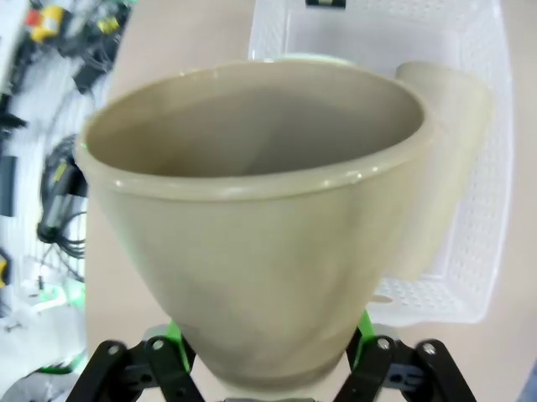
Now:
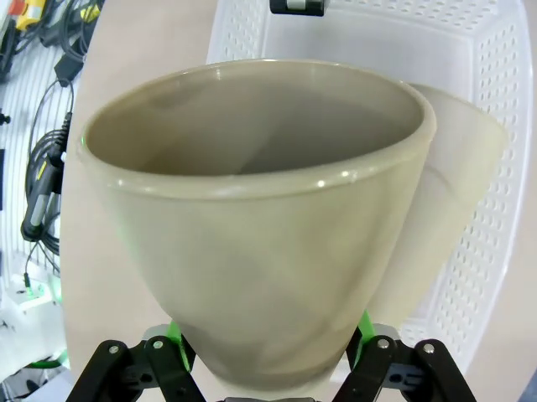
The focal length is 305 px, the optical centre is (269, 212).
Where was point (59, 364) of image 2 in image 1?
[69, 371]
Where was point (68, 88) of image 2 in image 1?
[87, 95]
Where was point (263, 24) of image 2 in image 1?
[285, 25]
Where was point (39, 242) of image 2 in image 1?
[54, 245]
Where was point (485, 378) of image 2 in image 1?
[502, 336]
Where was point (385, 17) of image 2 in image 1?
[384, 19]
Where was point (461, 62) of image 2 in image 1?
[449, 53]
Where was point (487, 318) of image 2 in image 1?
[498, 250]
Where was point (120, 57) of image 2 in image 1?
[152, 56]
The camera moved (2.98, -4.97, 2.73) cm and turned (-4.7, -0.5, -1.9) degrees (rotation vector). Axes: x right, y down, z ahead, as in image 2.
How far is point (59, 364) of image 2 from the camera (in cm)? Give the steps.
In image 1: (69, 371)
Lens distortion: too large to triangulate
Depth ≈ 52.1 cm
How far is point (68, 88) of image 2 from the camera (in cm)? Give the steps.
In image 1: (87, 95)
Lens distortion: too large to triangulate
Depth ≈ 45.2 cm
